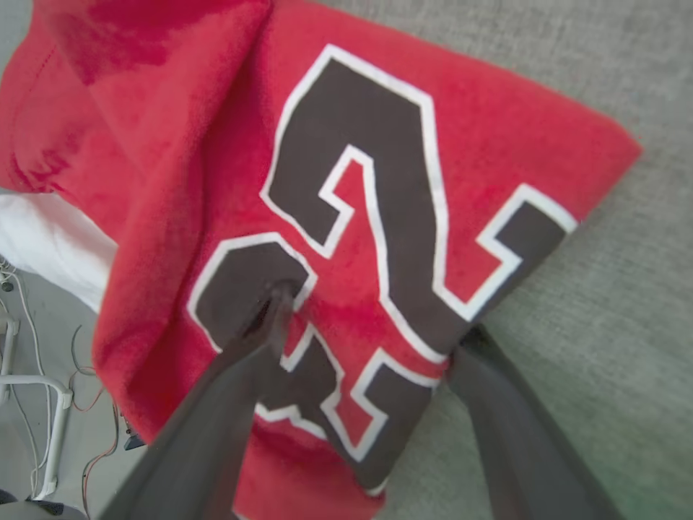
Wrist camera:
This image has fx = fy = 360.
the spot at pixel column 421, row 215 camera distance: 7.8 cm
spatial distance the spot at pixel column 389, row 203 to the spot at pixel column 389, row 282: 1.9 cm
depth of the spot at pixel column 389, row 203: 8.2 cm
the spot at pixel column 447, row 217 observed depth: 7.5 cm
the spot at pixel column 684, row 424 z-depth: 6.1 cm
